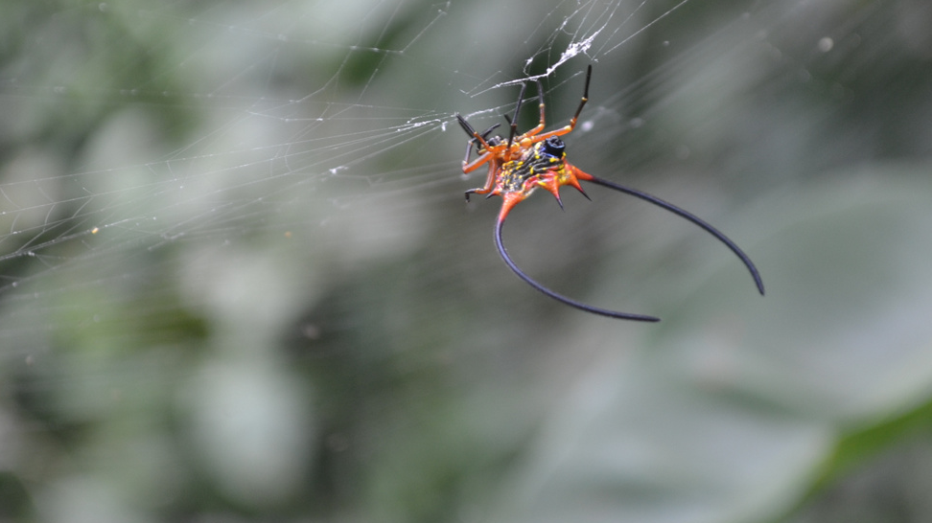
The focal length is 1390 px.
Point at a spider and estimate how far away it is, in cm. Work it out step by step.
Pixel: (552, 173)
Opposite edges: (456, 118), (763, 293)
Size in pixels = sqrt((763 - 456)**2 + (293 - 118)**2) = 353 px
Real size ~ 3.0 cm
Distance from the camera = focal length * real size / size in pixels = 1390 * 3.0 / 353 = 11.8 cm
